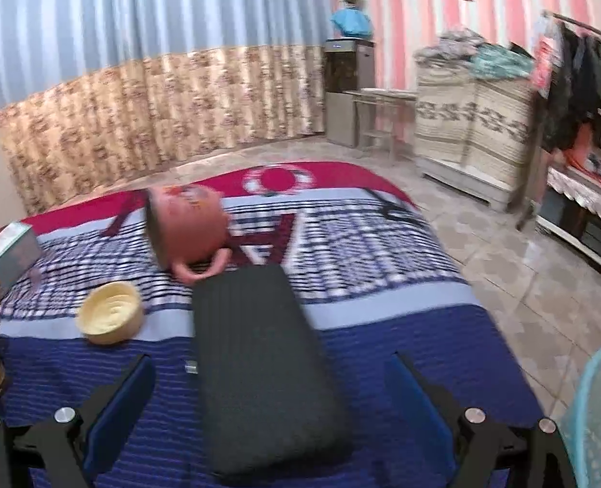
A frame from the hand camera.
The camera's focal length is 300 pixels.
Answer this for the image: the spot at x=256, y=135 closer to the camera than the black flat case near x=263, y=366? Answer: Nope
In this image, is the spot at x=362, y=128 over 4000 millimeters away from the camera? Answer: Nope
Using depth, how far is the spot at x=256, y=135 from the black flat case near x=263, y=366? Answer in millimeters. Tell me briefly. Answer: Around 2677 millimeters.
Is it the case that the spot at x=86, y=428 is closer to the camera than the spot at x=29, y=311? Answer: Yep
